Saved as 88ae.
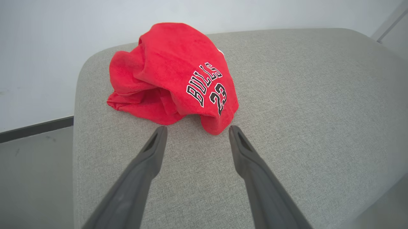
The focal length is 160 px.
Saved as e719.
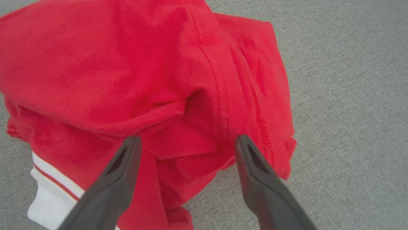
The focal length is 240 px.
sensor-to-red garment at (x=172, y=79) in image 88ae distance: 14.5 cm.
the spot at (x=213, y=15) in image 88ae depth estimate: 43.6 cm.
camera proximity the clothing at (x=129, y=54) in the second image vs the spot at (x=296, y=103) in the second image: The clothing at (x=129, y=54) in the second image.
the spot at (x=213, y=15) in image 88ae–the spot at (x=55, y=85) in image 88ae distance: 52.0 cm.
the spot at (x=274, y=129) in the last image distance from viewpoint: 14.3 cm.
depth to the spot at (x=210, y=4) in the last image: 29.6 cm.
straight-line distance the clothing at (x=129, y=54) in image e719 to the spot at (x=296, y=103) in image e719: 18.4 cm.
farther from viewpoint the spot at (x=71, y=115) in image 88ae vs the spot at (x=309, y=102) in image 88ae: The spot at (x=71, y=115) in image 88ae.
